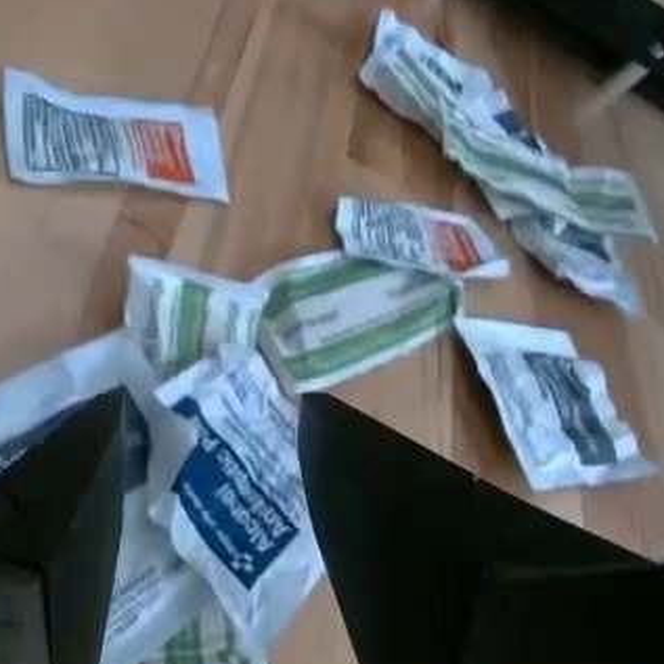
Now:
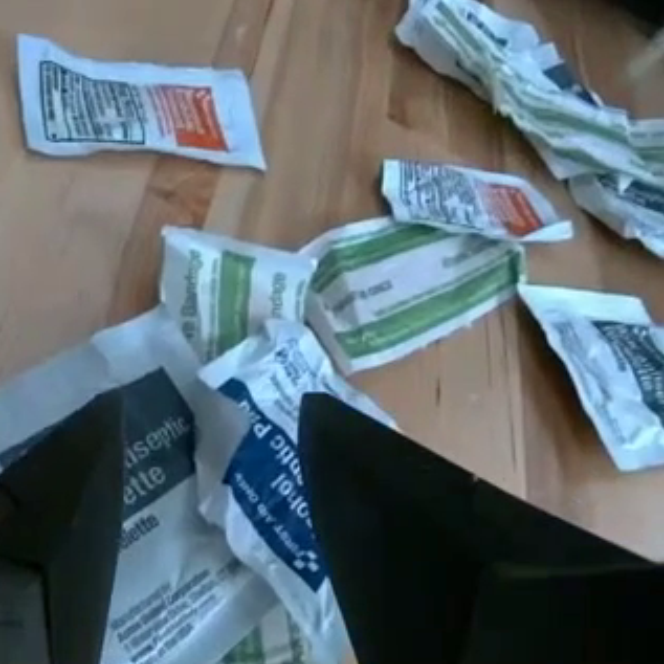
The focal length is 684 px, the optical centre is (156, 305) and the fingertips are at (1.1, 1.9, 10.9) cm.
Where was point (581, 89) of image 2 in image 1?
[528, 134]
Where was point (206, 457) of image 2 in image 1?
[157, 468]
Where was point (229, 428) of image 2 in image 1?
[179, 442]
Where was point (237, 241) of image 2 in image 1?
[197, 272]
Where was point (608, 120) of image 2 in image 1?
[548, 166]
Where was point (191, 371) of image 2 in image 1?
[149, 388]
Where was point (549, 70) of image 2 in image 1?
[499, 115]
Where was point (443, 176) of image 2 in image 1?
[393, 214]
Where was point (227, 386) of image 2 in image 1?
[180, 403]
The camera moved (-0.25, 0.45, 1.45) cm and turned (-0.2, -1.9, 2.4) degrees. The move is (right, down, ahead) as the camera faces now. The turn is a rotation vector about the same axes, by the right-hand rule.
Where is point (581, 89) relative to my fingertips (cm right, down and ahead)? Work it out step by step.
Same point in image 1: (528, 134)
Lens distortion: small
With the camera's turn undone = (528, 134) rotated by (0.2, 1.9, -2.4) degrees = (551, 112)
Parallax in x = 551 - 581 = -30 px
Pixels from centre = 551 - 156 = 395 px
Depth = (focal length * move right - pixels from centre * move ahead) / parallax = (684 * (-0.25) - 395 * 1.45) / (-30) = (-171 - 572.75) / (-30) = -743.75 / (-30) = 24.8 cm
Right of the camera ≈ 15.6 cm
Down from the camera ≈ -8.0 cm
From the fingertips = (right, down, depth) - fingertips = (15.6, -8.0, 24.8) - (1.1, 1.9, 10.9) = (14.5, -9.9, 13.9) cm
Between the fingers? no
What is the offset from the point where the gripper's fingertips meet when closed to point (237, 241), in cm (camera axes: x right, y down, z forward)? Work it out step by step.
Same point in image 1: (197, 272)
Lens distortion: small
With the camera's turn undone = (197, 272) rotated by (0.2, 1.9, -2.4) degrees = (218, 267)
Parallax in y = 267 - 241 = 26 px
Pixels from centre = 267 - 305 = -38 px
Depth = (focal length * move down - pixels from centre * move ahead) / parallax = (684 * 0.45 - (-38) * 1.45) / 26 = (307.8 - (-55.1)) / 26 = 362.9 / 26 = 14.0 cm
Right of the camera = (x - centre x) * depth / focal length = (237 - 156) * 14.0 / 684 = 1.7 cm
Down from the camera = (y - centre y) * depth / focal length = (241 - 305) * 14.0 / 684 = -1.3 cm
From the fingertips = (right, down, depth) - fingertips = (1.7, -1.3, 14.0) - (1.1, 1.9, 10.9) = (0.6, -3.2, 3.1) cm
Between the fingers? no
